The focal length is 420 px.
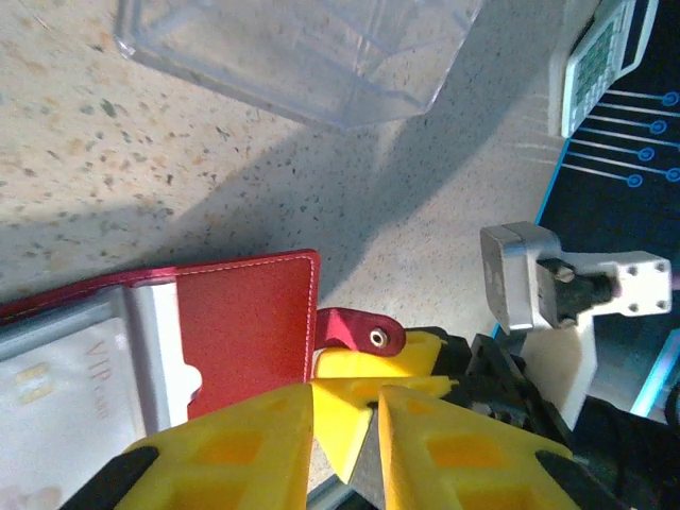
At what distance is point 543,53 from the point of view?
0.38 meters

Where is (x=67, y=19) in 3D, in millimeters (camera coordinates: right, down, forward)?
(-71, -61, 106)

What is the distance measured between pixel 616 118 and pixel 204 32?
0.62m

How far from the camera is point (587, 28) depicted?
0.45 m

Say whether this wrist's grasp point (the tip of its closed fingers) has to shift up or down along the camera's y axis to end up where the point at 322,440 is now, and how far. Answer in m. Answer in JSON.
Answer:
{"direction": "down", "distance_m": 0.044}

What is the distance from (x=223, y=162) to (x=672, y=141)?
2.040ft

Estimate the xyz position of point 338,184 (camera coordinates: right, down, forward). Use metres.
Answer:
(-0.001, -0.036, 0.216)

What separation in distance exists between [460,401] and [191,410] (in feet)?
0.36

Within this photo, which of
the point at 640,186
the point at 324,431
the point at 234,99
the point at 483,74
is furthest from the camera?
the point at 640,186

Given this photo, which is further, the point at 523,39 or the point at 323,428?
the point at 523,39

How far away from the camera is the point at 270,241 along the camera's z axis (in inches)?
7.58

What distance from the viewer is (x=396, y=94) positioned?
0.23 m

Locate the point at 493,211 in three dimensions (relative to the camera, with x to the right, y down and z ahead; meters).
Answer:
(0.159, -0.044, 0.428)

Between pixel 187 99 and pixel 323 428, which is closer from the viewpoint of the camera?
pixel 187 99

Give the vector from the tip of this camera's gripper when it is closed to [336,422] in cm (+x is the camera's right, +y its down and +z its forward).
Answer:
(-0.3, 3.4, 7.4)

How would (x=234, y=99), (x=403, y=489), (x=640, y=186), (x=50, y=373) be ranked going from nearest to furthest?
1. (x=403, y=489)
2. (x=50, y=373)
3. (x=234, y=99)
4. (x=640, y=186)

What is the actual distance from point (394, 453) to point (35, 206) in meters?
0.12

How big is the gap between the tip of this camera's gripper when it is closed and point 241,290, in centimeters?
8.9

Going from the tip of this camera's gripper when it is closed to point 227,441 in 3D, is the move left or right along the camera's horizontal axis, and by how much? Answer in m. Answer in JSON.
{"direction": "left", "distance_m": 0.020}

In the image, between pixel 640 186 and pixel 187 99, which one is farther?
pixel 640 186

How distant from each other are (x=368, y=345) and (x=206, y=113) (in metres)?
0.12

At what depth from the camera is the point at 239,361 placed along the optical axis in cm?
18.2

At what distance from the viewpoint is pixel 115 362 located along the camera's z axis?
138 mm

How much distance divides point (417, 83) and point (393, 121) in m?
0.03

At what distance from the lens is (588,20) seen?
17.52 inches

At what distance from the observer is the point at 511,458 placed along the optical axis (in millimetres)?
60

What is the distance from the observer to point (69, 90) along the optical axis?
11.2 centimetres
